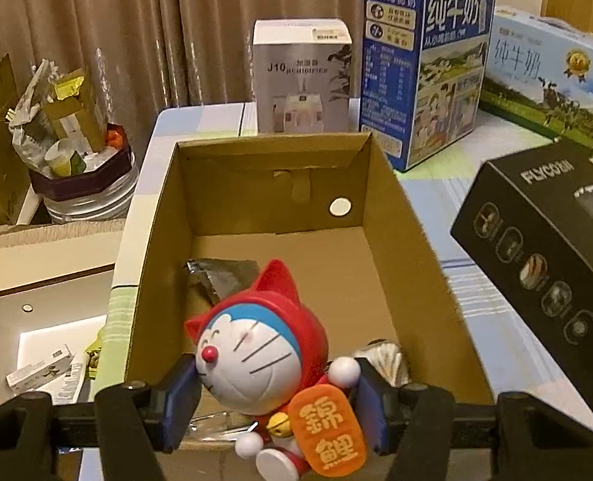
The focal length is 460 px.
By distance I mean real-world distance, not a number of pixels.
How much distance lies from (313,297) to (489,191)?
30.9cm

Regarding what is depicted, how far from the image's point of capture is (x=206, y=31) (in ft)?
4.908

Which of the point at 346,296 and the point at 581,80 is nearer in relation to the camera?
the point at 346,296

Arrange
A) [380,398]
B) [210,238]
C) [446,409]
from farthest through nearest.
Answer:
1. [210,238]
2. [380,398]
3. [446,409]

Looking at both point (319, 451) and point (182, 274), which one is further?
point (182, 274)

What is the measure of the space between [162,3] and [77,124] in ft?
2.059

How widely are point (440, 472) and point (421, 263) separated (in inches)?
11.57

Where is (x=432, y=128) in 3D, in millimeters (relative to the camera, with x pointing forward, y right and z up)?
(641, 201, 166)

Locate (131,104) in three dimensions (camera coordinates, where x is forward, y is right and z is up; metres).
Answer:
(1.667, -0.648, 0.542)

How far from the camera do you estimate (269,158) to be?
1.570 feet

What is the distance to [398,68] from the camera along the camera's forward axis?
1.839 ft

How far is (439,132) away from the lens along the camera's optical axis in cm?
66.3

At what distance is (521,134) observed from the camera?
758mm

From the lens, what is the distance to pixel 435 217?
573 millimetres

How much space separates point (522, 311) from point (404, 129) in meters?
0.475

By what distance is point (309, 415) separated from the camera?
0.417 feet

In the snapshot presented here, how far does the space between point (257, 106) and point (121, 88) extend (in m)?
1.233

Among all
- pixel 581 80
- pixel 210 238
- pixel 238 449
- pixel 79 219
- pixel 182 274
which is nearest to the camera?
pixel 238 449

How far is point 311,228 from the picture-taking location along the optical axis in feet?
1.776

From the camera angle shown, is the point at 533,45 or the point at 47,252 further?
the point at 47,252

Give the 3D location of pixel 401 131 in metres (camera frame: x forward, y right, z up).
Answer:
(0.613, 0.146, 0.153)

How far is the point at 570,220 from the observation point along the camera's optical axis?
156 mm

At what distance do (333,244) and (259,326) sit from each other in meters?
0.397
